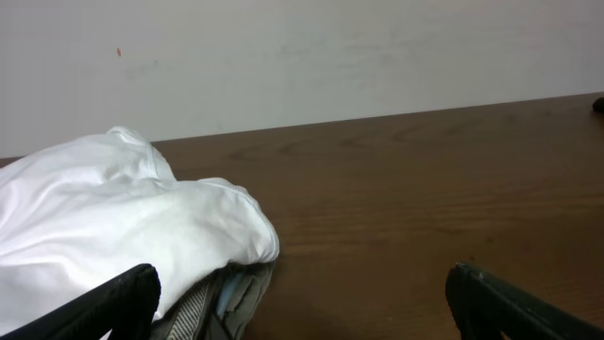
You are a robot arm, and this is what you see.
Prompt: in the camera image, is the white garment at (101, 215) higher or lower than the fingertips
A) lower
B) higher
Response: B

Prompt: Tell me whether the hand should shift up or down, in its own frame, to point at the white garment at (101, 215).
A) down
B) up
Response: A

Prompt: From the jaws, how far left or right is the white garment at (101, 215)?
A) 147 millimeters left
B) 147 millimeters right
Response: A

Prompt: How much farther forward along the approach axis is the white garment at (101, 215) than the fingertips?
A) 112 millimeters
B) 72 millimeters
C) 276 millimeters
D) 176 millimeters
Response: A

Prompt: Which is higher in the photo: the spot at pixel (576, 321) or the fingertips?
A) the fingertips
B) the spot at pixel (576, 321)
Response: A

